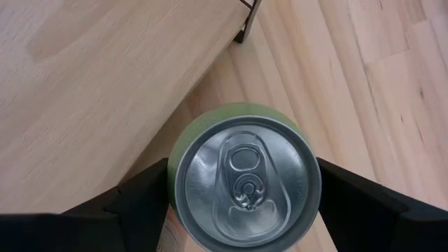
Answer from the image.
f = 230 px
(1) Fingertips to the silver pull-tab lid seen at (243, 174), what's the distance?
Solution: approximately 2.6 cm
